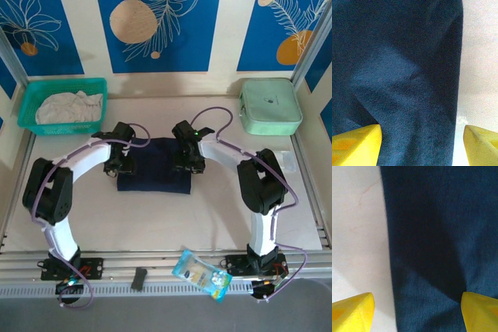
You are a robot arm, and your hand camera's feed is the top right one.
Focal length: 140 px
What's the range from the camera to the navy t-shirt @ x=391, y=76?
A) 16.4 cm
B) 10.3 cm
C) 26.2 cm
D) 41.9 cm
B
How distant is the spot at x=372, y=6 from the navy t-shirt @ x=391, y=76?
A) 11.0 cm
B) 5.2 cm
B
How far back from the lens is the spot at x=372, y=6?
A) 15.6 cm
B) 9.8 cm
B
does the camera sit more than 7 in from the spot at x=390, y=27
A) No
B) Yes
A
